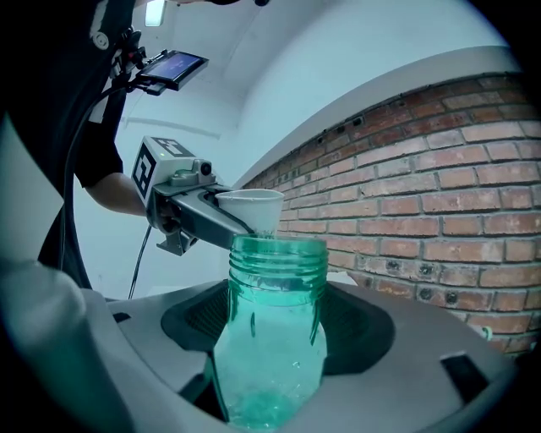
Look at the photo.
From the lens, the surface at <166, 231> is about 4.6 inches away.
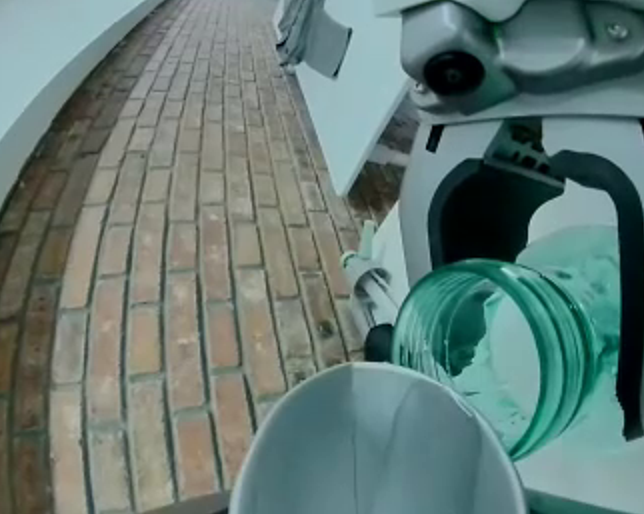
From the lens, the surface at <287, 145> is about 33.9 inches away.
